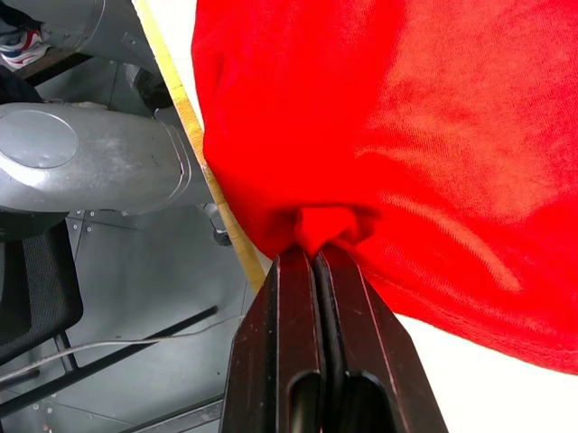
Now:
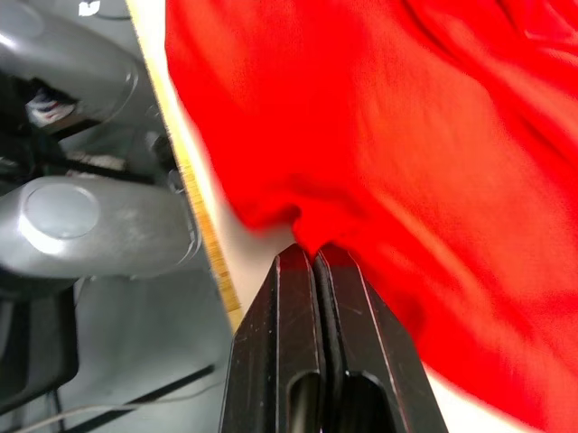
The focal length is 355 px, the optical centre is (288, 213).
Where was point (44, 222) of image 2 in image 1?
[17, 150]
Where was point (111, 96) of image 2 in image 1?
[79, 19]
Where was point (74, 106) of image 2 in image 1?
[38, 31]
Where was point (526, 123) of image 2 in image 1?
out of view
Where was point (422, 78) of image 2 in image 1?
out of view
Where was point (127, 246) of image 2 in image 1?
[112, 177]
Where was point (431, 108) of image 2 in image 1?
out of view
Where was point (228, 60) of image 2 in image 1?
out of view
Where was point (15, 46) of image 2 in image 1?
out of view
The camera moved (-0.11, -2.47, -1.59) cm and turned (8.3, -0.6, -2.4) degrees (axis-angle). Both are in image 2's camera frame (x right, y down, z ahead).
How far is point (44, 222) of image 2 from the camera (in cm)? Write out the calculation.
Same point in image 1: (17, 150)
Lens distortion: small
With the camera's turn undone = (17, 150) rotated by (-8.3, 0.6, 2.4) degrees = (29, 191)
Shift in y = 191 − 222 = -31 px
Pixels from centre = 191 − 213 = -22 px
Depth = (focal length × move down − pixels from centre × move ahead) ÷ shift = (355 × (-2.47) − (-22) × (-1.59)) ÷ (-31) = (-876.85 − 34.98) ÷ (-31) = -911.83 ÷ (-31) = 29.4 cm
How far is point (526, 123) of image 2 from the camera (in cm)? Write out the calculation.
Same point in image 1: out of view, so can't triangulate
Estimated depth ≈ 11.2 cm
